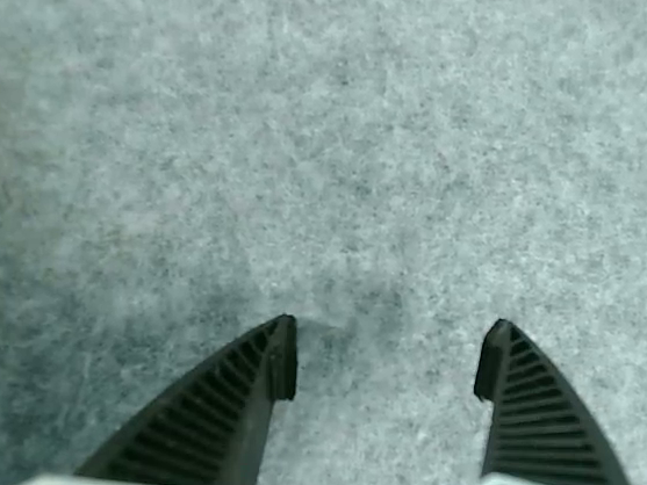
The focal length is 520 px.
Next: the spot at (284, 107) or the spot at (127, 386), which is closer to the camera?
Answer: The spot at (127, 386).
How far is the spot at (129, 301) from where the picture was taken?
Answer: 0.133 m.
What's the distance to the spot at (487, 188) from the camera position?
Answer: 0.158 m.
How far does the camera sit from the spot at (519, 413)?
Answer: 0.095 m.
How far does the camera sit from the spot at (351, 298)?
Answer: 0.144 m.
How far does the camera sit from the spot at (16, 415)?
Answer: 0.122 m.
